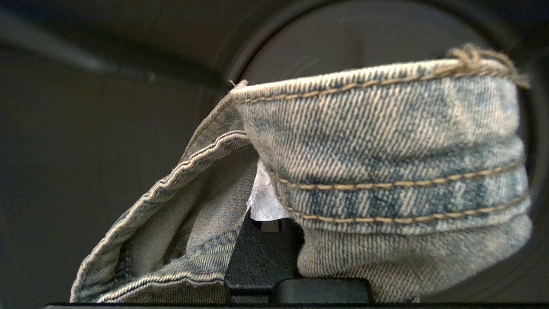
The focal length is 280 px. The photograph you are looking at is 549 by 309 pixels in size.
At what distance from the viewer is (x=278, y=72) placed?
0.61 m

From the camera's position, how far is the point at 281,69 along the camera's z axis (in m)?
0.61
